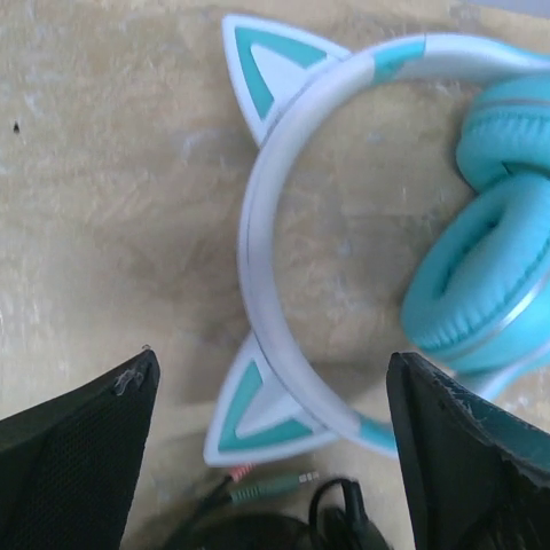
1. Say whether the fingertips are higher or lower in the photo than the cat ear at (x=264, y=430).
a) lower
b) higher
b
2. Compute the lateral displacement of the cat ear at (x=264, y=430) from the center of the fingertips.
1.0 centimetres to the left
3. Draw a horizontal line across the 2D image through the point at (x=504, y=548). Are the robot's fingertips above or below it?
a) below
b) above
b
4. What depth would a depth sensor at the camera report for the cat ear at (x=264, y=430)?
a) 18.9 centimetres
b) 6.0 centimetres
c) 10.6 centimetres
a
